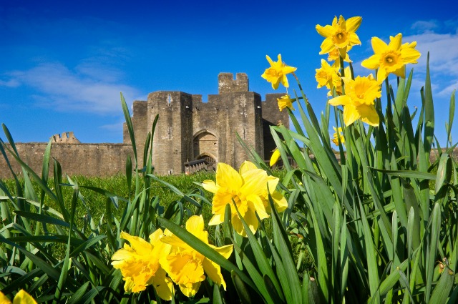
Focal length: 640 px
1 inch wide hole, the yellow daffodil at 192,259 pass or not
nope

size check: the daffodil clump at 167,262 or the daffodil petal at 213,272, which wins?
daffodil clump

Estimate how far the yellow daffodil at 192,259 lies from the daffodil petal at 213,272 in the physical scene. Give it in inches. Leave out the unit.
1.5

